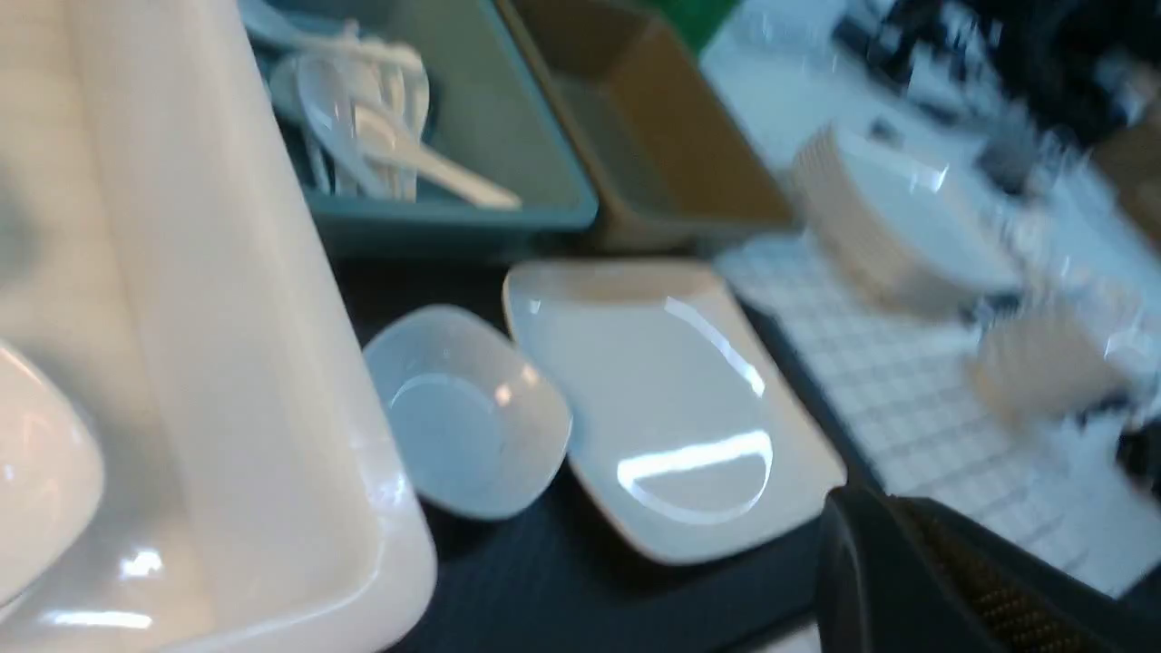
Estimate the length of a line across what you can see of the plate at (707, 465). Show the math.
Real size: about 23.5 cm
Edges: (572, 262), (758, 543)
Apparent size = sqrt((758 - 572)^2 + (543 - 262)^2) = 337 px
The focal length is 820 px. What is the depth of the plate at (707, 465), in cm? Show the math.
Depth = focal length * real size / apparent size = 820 * 23.5 / 337 = 57.2 cm
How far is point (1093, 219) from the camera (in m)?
1.426
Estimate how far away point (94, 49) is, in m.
0.440
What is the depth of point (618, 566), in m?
0.480
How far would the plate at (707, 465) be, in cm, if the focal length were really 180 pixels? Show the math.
Depth = focal length * real size / apparent size = 180 * 23.5 / 337 = 12.6 cm
